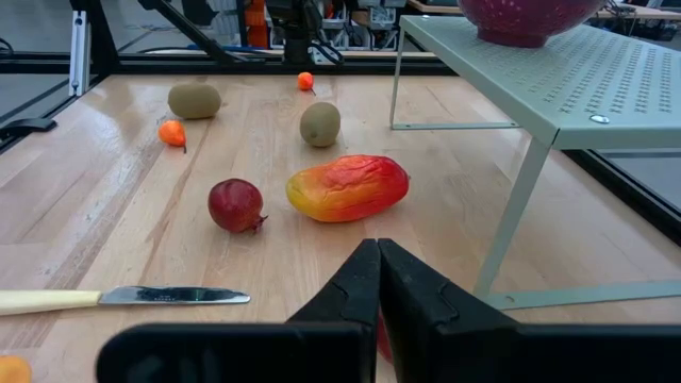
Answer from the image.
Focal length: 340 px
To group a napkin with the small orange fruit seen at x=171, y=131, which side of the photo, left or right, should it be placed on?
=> left
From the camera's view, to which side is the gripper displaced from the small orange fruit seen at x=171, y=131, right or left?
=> right
